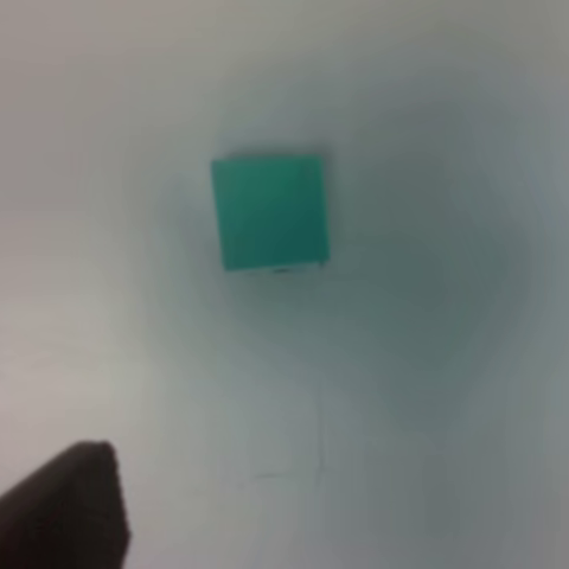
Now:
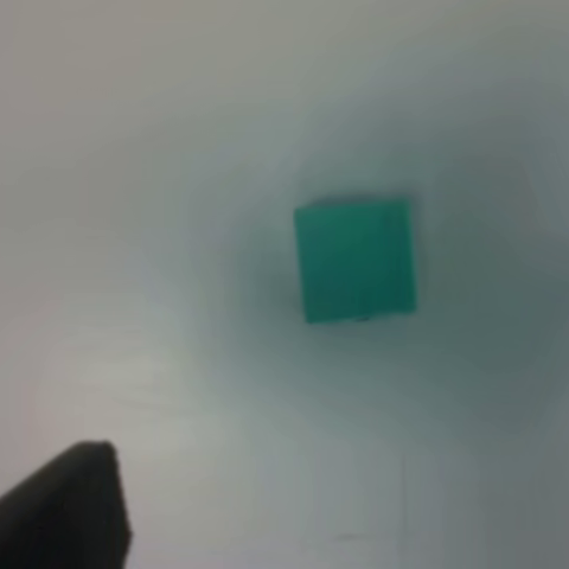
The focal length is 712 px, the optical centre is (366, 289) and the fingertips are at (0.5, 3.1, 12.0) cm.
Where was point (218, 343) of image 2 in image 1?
[135, 288]
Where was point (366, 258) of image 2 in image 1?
[281, 210]
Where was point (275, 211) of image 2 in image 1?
[192, 162]
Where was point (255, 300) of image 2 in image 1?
[172, 248]
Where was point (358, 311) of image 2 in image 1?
[274, 261]
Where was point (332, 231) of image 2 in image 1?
[248, 183]
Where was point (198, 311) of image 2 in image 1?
[115, 256]
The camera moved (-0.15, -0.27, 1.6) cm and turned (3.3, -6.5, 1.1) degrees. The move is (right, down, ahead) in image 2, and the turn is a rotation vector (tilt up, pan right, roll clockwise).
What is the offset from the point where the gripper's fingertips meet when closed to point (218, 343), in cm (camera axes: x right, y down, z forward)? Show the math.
Same point in image 1: (135, 288)
Lens distortion: small, but there's too little parallax to triangulate reliably
Depth ≈ 28.5 cm
Right of the camera = (x − centre x) × depth / focal length = (218 − 366) × 28.5 / 712 = -5.9 cm
Down from the camera = (y − centre y) × depth / focal length = (343 − 289) × 28.5 / 712 = 2.2 cm
Offset = (right, down, depth) − fingertips = (-5.9, 2.2, 28.5) − (0.5, 3.1, 12.0) = (-6.4, -0.9, 16.5) cm
Between the fingers? no
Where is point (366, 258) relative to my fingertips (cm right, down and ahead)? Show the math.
Same point in image 1: (281, 210)
Lens distortion: small
Corrected for the turn = (281, 210) rotated by (-3.3, 6.5, -1.1) degrees = (361, 253)
Disparity in x = 361 − 366 = -5 px, too small to triangulate
Depth ≈ 25.2 cm
Right of the camera = (x − centre x) × depth / focal length = (366 − 366) × 25.2 / 712 = 0.0 cm
Down from the camera = (y − centre y) × depth / focal length = (258 − 289) × 25.2 / 712 = -1.1 cm
Offset = (right, down, depth) − fingertips = (0.0, -1.1, 25.2) − (0.5, 3.1, 12.0) = (-0.5, -4.2, 13.2) cm
Between the fingers? no
